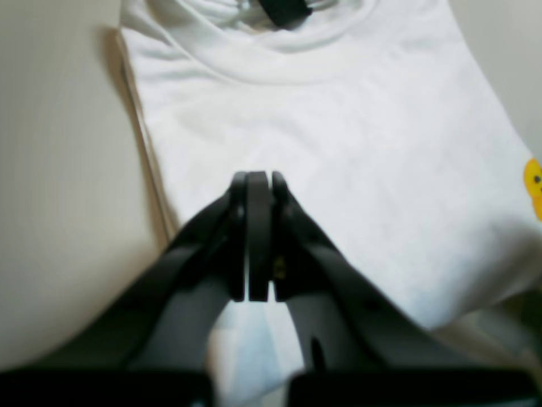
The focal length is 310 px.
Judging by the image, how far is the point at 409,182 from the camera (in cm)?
20.3

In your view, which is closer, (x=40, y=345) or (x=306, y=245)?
(x=306, y=245)

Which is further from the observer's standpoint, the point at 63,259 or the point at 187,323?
the point at 63,259

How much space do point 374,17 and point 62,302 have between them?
274 mm

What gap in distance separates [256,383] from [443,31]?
266mm

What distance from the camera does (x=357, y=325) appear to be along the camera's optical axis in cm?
5.9

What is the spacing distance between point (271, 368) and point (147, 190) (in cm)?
12.7

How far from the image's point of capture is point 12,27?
19.4 centimetres

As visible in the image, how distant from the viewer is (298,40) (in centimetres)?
21.3

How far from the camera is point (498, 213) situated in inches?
8.04

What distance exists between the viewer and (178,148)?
0.191 meters

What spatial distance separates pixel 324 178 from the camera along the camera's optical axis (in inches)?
7.79

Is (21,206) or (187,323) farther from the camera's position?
(21,206)

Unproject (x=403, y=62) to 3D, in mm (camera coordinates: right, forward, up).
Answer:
(92, 217, 98)

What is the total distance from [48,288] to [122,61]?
0.484 feet

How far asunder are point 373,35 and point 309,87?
0.200ft

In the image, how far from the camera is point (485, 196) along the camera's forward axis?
0.206m

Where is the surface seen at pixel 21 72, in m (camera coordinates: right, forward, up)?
(-0.161, 0.189, 0.085)

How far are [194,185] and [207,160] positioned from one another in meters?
0.018

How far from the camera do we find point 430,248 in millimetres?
195

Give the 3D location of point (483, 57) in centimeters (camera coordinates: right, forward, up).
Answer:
(15.1, 22.5, 10.4)
